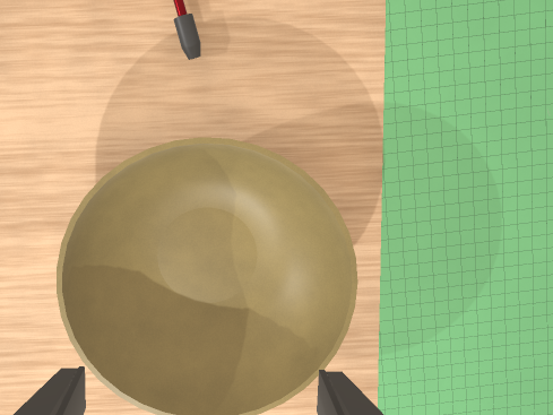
In the pointing direction, the distance still to close between the jaws and the bowl at <206, 279> is 6 inches.
In the pointing direction, the distance still to close between the jaws and the plug at <187, 31> is 5 inches.
The lateral and vertical move bringing the gripper in line with the plug at <187, 31> is 0 inches left and 5 inches up.
